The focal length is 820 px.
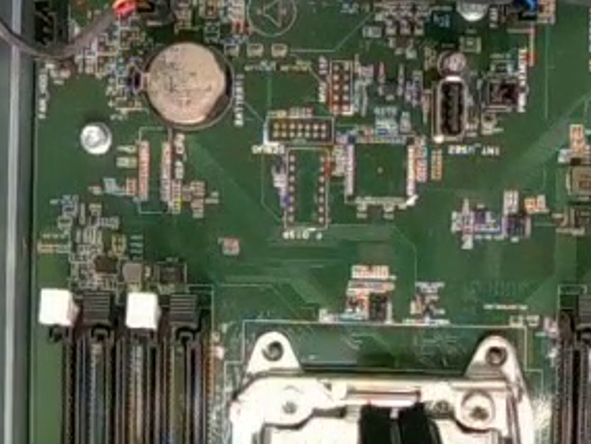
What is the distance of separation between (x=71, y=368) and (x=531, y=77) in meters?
0.14

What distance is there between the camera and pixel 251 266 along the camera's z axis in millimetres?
214

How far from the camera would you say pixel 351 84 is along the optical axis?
0.21 meters

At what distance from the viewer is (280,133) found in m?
0.21

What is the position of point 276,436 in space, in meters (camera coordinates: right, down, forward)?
(-0.004, 0.053, 0.210)

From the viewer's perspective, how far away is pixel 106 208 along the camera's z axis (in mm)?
216

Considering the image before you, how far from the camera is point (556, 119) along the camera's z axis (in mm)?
204

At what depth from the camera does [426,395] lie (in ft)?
0.68

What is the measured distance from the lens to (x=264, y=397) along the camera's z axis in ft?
0.69

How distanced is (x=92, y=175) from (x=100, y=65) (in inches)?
1.12

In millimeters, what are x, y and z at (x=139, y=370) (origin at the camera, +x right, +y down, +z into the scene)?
(-39, 37, 214)

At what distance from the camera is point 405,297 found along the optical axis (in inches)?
8.32

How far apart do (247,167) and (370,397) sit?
0.215ft

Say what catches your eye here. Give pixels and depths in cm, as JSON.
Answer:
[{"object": "socket", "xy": [316, 403], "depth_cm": 20.9}, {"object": "motherboard", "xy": [523, 167], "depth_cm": 20.6}]

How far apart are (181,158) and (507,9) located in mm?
91
